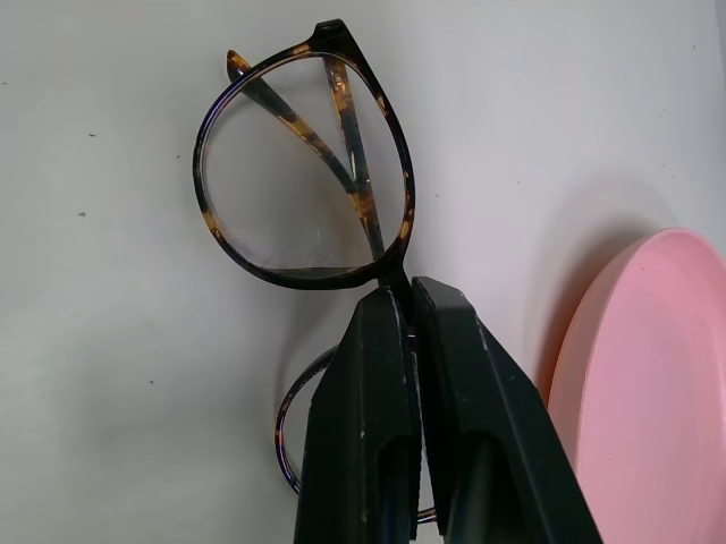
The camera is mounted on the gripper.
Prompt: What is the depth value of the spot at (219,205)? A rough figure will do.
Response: about 10 cm

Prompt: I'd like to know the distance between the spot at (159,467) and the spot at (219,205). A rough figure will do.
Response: about 6 cm

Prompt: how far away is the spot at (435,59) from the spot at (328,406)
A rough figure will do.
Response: about 13 cm

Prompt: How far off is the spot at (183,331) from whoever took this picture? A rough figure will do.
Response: about 10 cm

